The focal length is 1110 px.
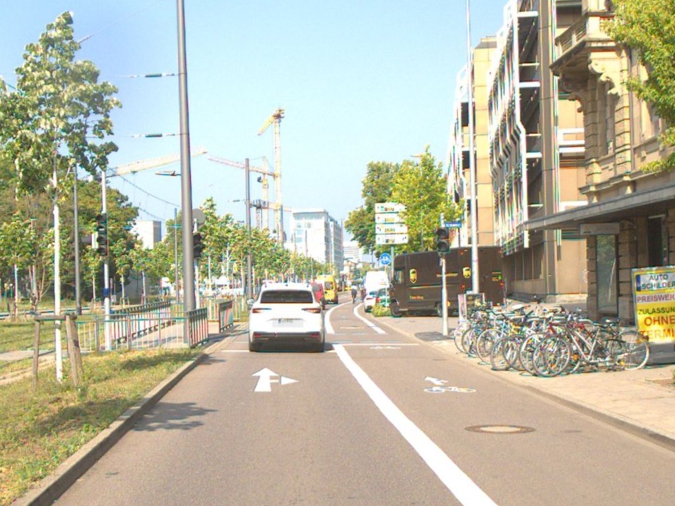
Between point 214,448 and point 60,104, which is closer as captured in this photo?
point 214,448

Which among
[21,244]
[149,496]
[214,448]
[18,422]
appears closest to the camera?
[149,496]

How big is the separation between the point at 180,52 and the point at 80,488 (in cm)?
2381

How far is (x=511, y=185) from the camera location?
7449 cm

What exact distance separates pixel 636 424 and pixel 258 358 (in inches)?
508

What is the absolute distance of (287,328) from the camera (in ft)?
83.6

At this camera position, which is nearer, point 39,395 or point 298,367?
point 39,395

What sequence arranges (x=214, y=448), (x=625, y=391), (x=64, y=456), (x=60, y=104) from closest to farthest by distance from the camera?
(x=64, y=456) < (x=214, y=448) < (x=625, y=391) < (x=60, y=104)

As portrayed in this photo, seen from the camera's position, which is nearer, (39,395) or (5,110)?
(39,395)

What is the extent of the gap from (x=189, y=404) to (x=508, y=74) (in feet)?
207

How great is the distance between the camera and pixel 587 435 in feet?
38.4

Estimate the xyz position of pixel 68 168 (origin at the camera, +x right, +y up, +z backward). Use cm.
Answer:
(-422, 126, -1736)

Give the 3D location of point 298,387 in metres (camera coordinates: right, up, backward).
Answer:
(-0.60, -2.00, -17.29)

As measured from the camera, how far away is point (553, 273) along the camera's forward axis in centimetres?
6601

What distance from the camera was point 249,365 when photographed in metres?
22.0

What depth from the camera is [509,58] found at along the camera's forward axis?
72.3m

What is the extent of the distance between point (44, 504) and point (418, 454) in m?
4.04

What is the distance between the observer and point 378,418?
1314 cm

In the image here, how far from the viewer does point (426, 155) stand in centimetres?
6036

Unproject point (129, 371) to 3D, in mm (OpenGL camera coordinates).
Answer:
(-3717, -2010, -19685)

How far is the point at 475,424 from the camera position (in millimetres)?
12472

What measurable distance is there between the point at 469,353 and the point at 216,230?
26.7m

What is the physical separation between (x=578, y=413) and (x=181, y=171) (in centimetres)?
1918
